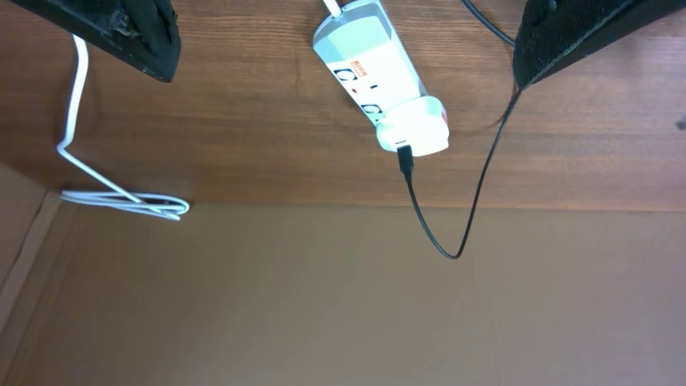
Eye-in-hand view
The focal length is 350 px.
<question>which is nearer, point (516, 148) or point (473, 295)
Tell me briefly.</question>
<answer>That would be point (516, 148).</answer>
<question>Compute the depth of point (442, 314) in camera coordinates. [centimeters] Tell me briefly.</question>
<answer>It's roughly 55.1 cm from the lens.</answer>
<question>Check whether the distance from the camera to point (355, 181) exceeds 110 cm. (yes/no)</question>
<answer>No</answer>
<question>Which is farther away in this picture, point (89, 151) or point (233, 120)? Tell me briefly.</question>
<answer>Point (89, 151) is deeper.</answer>
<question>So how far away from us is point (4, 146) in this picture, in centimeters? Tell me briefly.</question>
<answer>About 48.2 cm.</answer>
